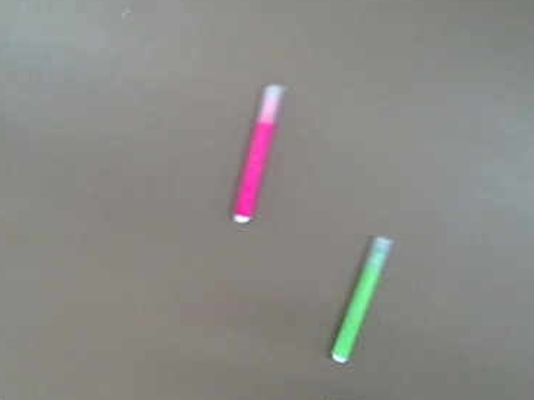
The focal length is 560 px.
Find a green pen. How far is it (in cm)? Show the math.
Position in the image: (369, 278)
Opposite edges: (337, 361), (384, 238)
Apparent size = sqrt((384 - 337)^2 + (361 - 238)^2) = 132 px
Real size: about 13.3 cm
Depth = focal length * real size / apparent size = 560 * 13.3 / 132 = 56.4 cm
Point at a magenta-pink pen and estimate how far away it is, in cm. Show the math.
Position in the image: (247, 202)
Opposite edges: (241, 222), (275, 84)
Apparent size = sqrt((275 - 241)^2 + (222 - 84)^2) = 142 px
Real size: about 13.5 cm
Depth = focal length * real size / apparent size = 560 * 13.5 / 142 = 53.2 cm
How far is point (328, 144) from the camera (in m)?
0.54
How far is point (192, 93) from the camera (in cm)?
53.5
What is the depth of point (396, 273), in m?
0.56
